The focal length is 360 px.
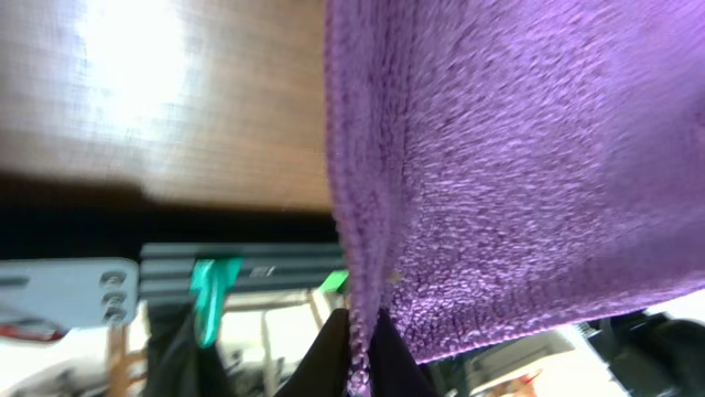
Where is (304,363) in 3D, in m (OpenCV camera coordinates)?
(-0.009, 0.029, 0.064)

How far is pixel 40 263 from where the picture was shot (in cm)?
13.6

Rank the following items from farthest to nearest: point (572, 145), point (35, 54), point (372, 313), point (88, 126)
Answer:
1. point (572, 145)
2. point (88, 126)
3. point (35, 54)
4. point (372, 313)

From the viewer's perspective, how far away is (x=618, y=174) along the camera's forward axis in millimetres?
171

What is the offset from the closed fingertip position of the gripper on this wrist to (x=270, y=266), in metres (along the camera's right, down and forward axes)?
(-0.048, 0.004, 0.110)

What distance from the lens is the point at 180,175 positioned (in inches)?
6.17

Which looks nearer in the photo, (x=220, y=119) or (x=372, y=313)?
(x=372, y=313)

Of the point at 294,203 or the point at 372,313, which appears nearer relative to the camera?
the point at 372,313

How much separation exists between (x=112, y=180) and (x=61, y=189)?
0.020 meters

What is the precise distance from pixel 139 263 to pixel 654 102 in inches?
9.80

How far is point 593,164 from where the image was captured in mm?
161

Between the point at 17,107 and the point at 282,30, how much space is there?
0.089m

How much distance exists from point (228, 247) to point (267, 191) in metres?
0.034

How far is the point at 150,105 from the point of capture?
127mm

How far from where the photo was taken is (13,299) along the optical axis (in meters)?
0.136

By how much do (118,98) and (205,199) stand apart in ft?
0.204

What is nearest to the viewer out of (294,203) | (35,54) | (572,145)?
(35,54)

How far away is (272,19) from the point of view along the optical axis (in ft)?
0.379

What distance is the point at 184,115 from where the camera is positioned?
0.134 meters

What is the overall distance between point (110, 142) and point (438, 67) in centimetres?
12.3

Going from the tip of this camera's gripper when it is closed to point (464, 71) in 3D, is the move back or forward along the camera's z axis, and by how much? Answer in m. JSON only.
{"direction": "forward", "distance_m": 0.026}

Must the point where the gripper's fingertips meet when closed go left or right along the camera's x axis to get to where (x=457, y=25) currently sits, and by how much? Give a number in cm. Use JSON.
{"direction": "right", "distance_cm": 3.4}

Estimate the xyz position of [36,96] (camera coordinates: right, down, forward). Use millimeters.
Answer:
(-102, -33, 113)

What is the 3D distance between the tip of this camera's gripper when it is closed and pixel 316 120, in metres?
0.091

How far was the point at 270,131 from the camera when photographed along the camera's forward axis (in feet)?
0.496

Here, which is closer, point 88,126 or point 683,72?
point 88,126

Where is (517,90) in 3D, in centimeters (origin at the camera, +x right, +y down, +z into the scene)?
(6.0, -4.0, 13.1)
